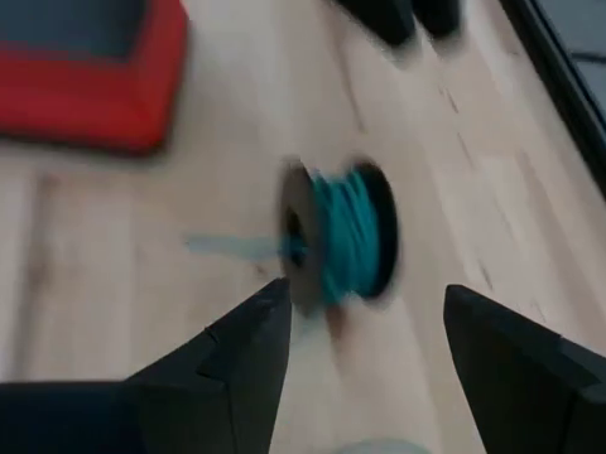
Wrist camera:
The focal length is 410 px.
- need distance the spot at [553, 279] to the spot at [248, 238]
Measure in inches.
= 7.3
- need distance the spot at [466, 419] to the spot at [177, 355]
Measure in inches.
= 6.8
- need distance the spot at [530, 101] to the spot at [273, 193]
Measure in inches.
= 9.2
- If you measured from the camera, would the spot at [461, 409] or the spot at [553, 279] be closer?
= spot at [461, 409]
- Which has more distance from the camera: the spot at [177, 355] or the spot at [466, 419]?
= spot at [466, 419]
- Of the spot at [273, 193] and the spot at [530, 101], which one is farther from the camera?
= spot at [530, 101]
- Say whether the spot at [248, 238] is located less than 4 in from the camera that shot this.
= No
